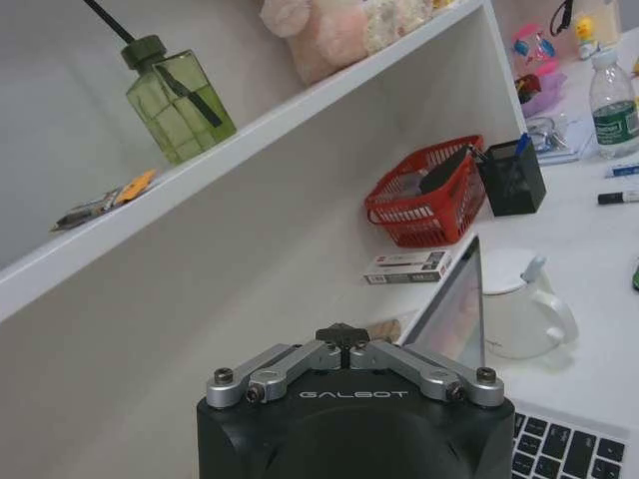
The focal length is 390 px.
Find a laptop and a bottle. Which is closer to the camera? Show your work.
Laptop: at (557, 444), depth ≈ 33.2 cm
Bottle: at (613, 105), depth ≈ 64.5 cm
Depths: 33.2 < 64.5
Closer to the camera: laptop
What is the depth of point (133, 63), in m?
0.382
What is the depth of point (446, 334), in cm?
28.4
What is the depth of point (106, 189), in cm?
46.7
